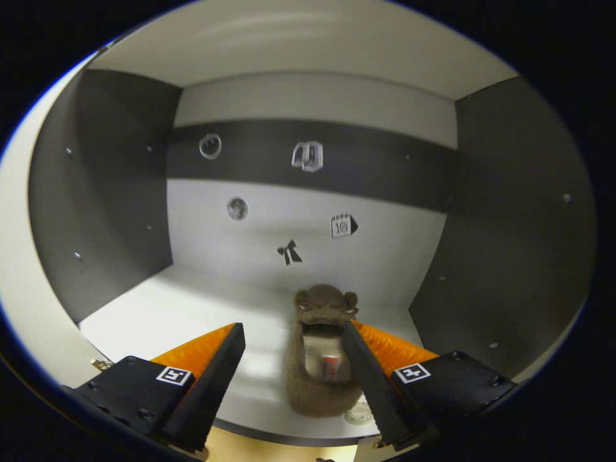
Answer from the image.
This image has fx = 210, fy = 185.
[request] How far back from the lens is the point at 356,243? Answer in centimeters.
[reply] 30.9 cm
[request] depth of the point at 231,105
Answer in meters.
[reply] 0.265 m
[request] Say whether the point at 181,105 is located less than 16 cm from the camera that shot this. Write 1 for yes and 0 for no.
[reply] 0
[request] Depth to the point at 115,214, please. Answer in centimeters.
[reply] 20.6 cm
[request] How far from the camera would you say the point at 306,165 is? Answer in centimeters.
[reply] 28.5 cm
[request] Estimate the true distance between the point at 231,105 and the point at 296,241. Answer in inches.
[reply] 11.2 in
